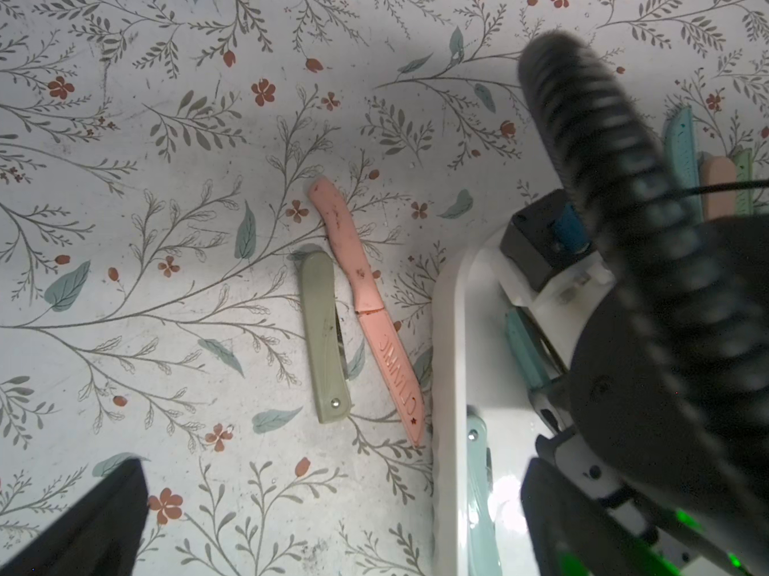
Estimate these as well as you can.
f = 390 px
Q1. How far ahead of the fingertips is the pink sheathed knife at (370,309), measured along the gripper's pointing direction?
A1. 146 millimeters

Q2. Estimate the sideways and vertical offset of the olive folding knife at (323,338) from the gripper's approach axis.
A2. Left by 5 millimeters, down by 62 millimeters

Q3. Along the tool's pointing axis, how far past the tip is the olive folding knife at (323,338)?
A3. 131 millimeters

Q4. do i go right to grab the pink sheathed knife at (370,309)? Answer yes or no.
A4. Yes

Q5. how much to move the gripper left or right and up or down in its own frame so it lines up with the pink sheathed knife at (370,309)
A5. Right by 25 millimeters, down by 52 millimeters

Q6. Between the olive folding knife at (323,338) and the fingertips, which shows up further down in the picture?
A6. The fingertips

